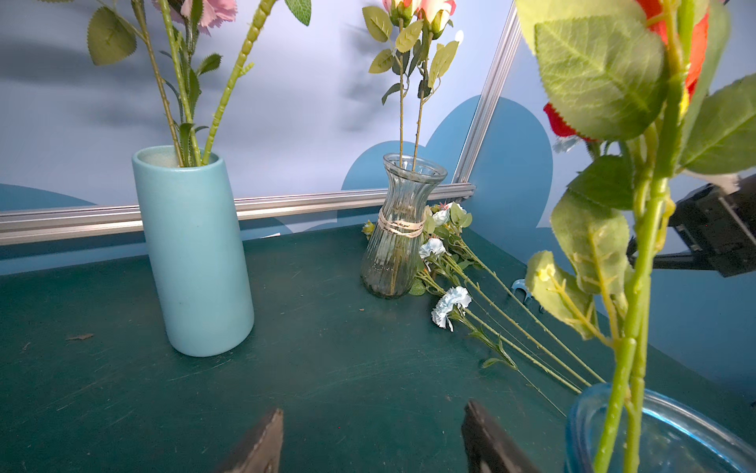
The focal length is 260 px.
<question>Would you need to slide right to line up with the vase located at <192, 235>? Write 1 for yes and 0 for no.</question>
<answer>0</answer>
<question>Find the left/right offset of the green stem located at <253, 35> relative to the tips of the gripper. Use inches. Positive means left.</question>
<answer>+3.2</answer>
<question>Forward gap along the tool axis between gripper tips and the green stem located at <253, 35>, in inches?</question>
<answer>6.2</answer>
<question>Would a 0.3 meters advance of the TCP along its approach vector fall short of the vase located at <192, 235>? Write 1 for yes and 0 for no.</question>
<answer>0</answer>
